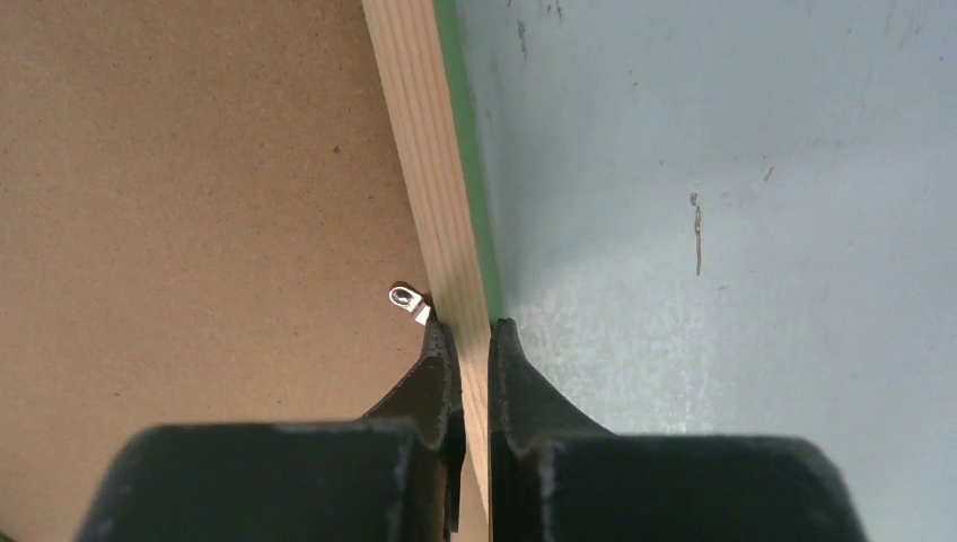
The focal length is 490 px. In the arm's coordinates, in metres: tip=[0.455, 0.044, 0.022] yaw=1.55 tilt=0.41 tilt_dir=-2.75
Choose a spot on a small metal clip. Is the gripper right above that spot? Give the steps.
Small metal clip: at (409, 302)
Where the gripper would land: (482, 310)
Offset right in the image ≈ -0.023 m
Offset up in the image ≈ 0.003 m
Image right, in the arm's axes = (cos(yaw), sin(yaw)) = (cos(1.55), sin(1.55)) = (0.021, 1.000)
Image up, in the arm's axes = (-sin(yaw), cos(yaw)) = (-1.000, 0.021)
Move = offset right × image right + offset up × image up = -0.023 × (0.021, 1.000) + 0.003 × (-1.000, 0.021) = (-0.003, -0.023) m
Goal = tip + move = (0.455, 0.044) + (-0.003, -0.023) = (0.452, 0.021) m
Distance to move = √((-0.003)² + (-0.023)²) = 0.023 m
Lined up (within 0.02 m)? 0.023 ≥ 0.02, so no
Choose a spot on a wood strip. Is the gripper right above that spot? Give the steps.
Wood strip: at (418, 147)
Where the gripper would land: (482, 310)
Offset right in the image ≈ -0.013 m
Offset up in the image ≈ 0.056 m
Image right, in the arm's axes = (cos(yaw), sin(yaw)) = (cos(1.55), sin(1.55)) = (0.021, 1.000)
Image up, in the arm's axes = (-sin(yaw), cos(yaw)) = (-1.000, 0.021)
Move = offset right × image right + offset up × image up = -0.013 × (0.021, 1.000) + 0.056 × (-1.000, 0.021) = (-0.056, -0.012) m
Goal = tip + move = (0.455, 0.044) + (-0.056, -0.012) = (0.399, 0.032) m
Distance to move = √((-0.056)² + (-0.012)²) = 0.057 m
Lined up (within 0.02 m)? 0.057 ≥ 0.02, so no
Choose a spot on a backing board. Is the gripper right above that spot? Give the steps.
Backing board: at (192, 192)
Where the gripper would land: (482, 310)
Offset right in the image ≈ -0.091 m
Offset up in the image ≈ 0.035 m
Image right, in the arm's axes = (cos(yaw), sin(yaw)) = (cos(1.55), sin(1.55)) = (0.021, 1.000)
Image up, in the arm's axes = (-sin(yaw), cos(yaw)) = (-1.000, 0.021)
Move = offset right × image right + offset up × image up = -0.091 × (0.021, 1.000) + 0.035 × (-1.000, 0.021) = (-0.037, -0.090) m
Goal = tip + move = (0.455, 0.044) + (-0.037, -0.090) = (0.418, -0.046) m
Distance to move = √((-0.037)² + (-0.090)²) = 0.097 m
Lined up (within 0.02 m)? 0.097 ≥ 0.02, so no
